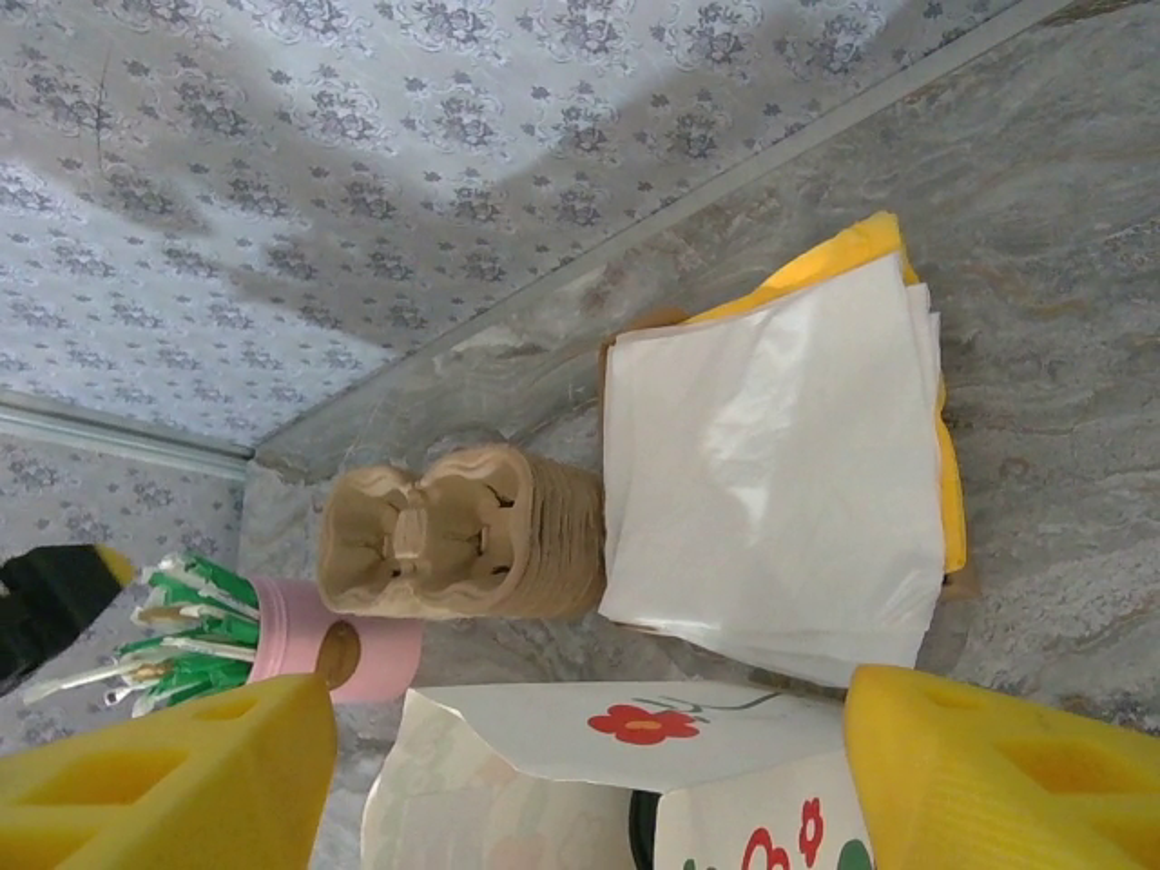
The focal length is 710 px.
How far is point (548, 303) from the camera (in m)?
0.656
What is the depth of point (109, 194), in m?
0.544
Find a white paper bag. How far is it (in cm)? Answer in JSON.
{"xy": [533, 751], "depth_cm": 21.9}
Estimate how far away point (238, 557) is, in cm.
91.9
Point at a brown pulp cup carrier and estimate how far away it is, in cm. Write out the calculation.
Location: (530, 542)
Opposite edges: (460, 452), (462, 615)
Size in the image = √((462 − 460)² + (615 − 452)²) = 163 px
Real size ≈ 10.6 cm
Depth = focal length × real size / size in the image = 710 × 10.6 / 163 = 46.2 cm
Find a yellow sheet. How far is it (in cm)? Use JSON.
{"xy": [876, 236], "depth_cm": 38.1}
